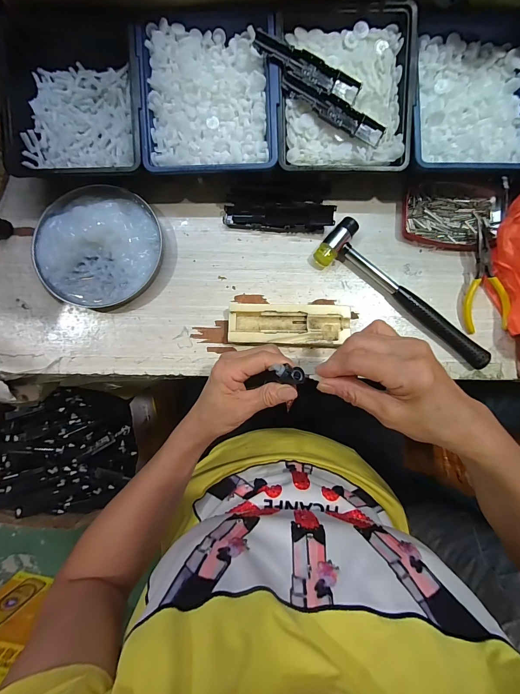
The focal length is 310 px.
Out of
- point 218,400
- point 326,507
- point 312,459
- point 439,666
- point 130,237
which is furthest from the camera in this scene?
point 312,459

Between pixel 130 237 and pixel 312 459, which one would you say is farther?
pixel 312 459

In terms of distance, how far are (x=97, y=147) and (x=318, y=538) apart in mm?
455

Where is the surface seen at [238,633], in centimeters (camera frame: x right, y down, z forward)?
(-1.3, 16.3, 19.3)

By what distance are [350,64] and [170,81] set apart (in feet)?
0.635

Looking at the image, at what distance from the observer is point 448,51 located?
31.9 cm

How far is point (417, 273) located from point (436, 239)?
0.156 feet

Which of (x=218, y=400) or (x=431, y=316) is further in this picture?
(x=431, y=316)

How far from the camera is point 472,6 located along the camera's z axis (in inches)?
11.86

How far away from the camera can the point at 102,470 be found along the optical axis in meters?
0.629

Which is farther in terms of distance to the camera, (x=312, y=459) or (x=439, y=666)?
(x=312, y=459)

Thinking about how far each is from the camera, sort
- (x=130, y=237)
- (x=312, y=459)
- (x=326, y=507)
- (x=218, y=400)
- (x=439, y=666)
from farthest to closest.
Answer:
(x=312, y=459)
(x=130, y=237)
(x=326, y=507)
(x=218, y=400)
(x=439, y=666)

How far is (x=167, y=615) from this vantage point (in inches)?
7.69

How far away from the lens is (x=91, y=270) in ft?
1.193

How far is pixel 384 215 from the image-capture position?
0.374 meters

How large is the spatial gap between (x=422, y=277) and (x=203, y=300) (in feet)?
0.876

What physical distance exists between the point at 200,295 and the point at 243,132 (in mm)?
185

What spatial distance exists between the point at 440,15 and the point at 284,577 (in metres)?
0.548

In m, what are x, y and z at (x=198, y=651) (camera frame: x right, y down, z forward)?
(-0.034, 0.164, 0.183)

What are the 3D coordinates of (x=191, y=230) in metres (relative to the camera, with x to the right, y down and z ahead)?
(-0.084, -0.144, 0.368)

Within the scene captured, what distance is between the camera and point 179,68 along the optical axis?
0.306 metres

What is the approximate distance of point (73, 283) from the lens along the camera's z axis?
36.4 cm

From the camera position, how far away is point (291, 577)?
0.750 feet
